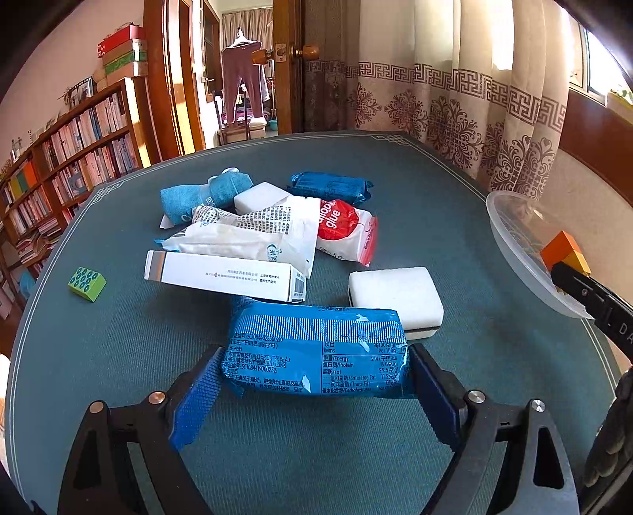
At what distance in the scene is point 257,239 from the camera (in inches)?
6.92

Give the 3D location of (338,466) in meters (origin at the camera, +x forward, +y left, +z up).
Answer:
(0.108, -0.011, -0.105)

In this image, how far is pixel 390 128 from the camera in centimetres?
60.1

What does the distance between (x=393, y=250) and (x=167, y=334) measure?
8.32 inches

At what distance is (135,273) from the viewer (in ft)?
0.661

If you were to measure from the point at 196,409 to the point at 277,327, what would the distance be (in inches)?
1.99

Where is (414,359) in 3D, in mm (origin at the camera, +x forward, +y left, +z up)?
(100, -44, -36)

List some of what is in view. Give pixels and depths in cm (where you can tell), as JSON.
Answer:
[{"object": "clear dish", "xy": [510, 237]}, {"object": "blue cloth", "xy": [198, 194], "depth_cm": 23.4}, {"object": "teal table", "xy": [119, 357], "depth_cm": 14.3}, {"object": "red glue pack", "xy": [344, 229], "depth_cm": 20.6}, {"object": "white carton", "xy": [222, 275], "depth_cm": 12.8}, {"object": "blue snack packet", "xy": [317, 353], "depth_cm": 10.2}]

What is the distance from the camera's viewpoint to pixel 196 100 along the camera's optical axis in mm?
1633

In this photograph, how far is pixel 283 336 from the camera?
0.344 feet

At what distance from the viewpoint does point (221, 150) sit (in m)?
0.408

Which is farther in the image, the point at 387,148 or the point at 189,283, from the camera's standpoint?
the point at 387,148

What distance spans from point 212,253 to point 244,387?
121mm

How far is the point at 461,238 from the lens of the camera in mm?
240

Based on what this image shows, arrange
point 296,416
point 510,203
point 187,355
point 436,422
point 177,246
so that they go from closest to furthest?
point 436,422 < point 296,416 < point 187,355 < point 177,246 < point 510,203

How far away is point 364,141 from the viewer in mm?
438

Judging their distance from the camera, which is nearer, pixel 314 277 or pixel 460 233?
pixel 314 277

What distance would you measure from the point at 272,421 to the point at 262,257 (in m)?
0.115
